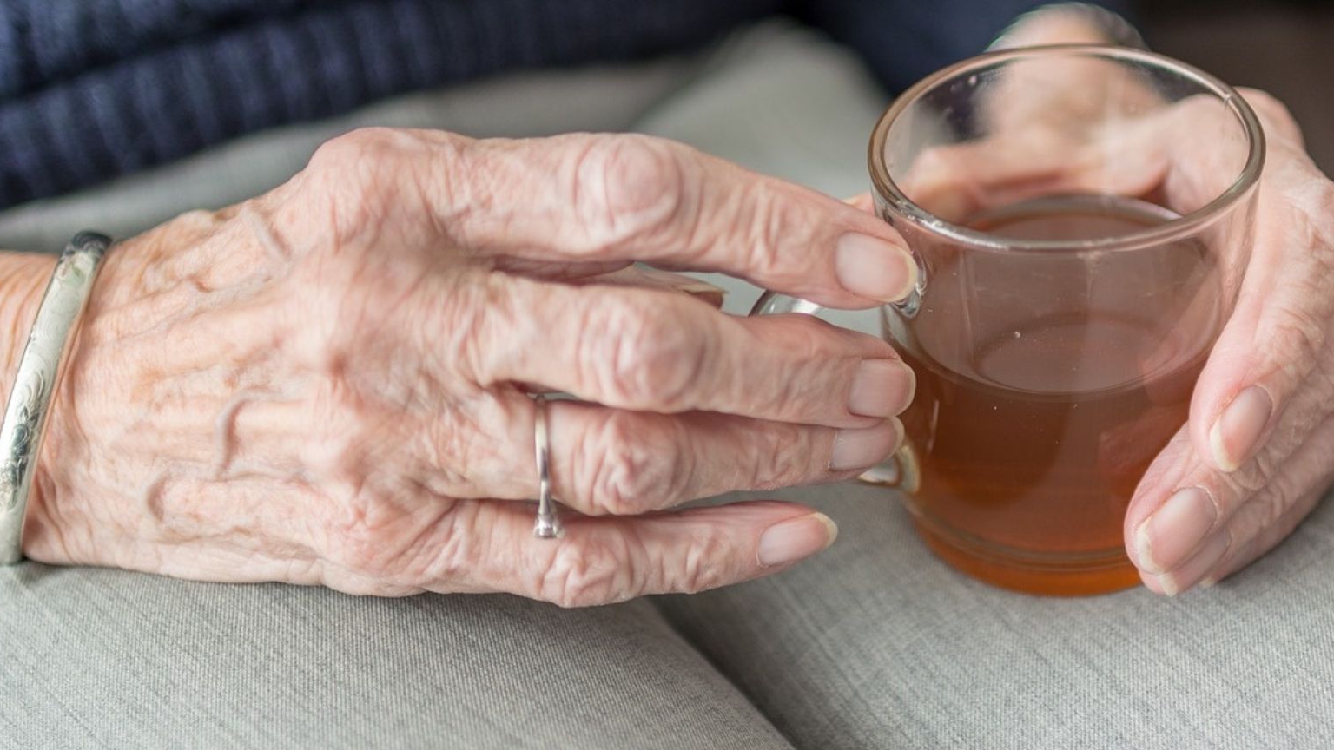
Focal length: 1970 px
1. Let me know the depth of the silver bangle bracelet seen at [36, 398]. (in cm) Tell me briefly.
I'd say 38.9 centimeters.
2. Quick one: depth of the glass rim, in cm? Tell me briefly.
I'd estimate 34.8 centimeters.
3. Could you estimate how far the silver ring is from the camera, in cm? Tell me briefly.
Maybe 35.9 centimeters.
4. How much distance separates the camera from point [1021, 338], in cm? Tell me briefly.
Depth: 37.2 centimeters.
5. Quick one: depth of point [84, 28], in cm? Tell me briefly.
Point [84, 28] sits about 44.6 centimeters away.
